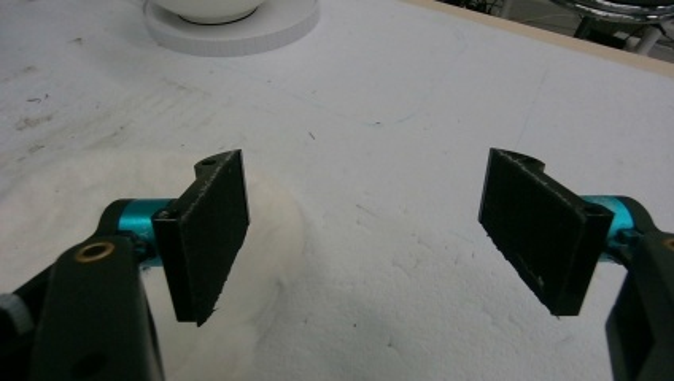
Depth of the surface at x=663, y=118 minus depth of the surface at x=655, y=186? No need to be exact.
Along the optical axis, the surface at x=663, y=118 is offset behind the surface at x=655, y=186 by 41 millimetres.
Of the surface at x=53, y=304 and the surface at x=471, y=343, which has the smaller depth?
Between the surface at x=53, y=304 and the surface at x=471, y=343, the lens is nearest to the surface at x=53, y=304.
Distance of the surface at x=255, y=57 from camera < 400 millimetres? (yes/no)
yes
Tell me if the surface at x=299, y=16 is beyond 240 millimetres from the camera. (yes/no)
yes
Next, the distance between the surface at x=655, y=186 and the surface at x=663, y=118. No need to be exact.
Straight-line distance, the surface at x=655, y=186 to the surface at x=663, y=118: 78 millimetres.
